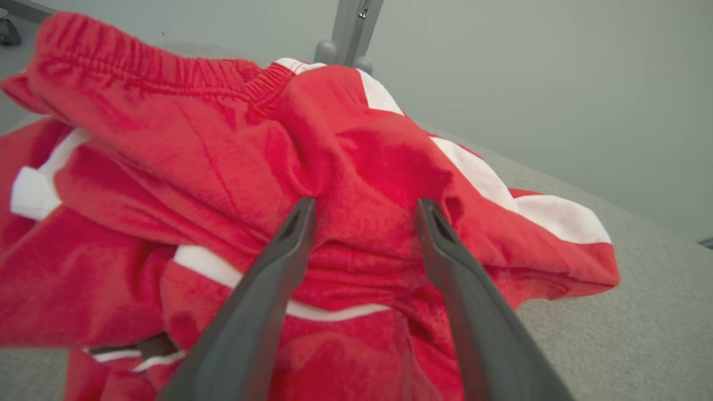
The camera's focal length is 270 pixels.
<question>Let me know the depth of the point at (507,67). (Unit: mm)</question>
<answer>It's 414 millimeters away.</answer>
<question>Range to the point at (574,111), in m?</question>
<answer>Estimated at 0.440 meters.</answer>
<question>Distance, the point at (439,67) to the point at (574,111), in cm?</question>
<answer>Straight line: 23.6 centimeters.</answer>
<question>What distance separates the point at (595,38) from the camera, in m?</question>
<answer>Somewhere near 0.355 meters.</answer>
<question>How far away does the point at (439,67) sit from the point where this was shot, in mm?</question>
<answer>It's about 439 millimeters away.</answer>
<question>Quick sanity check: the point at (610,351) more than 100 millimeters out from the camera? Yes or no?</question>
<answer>yes</answer>
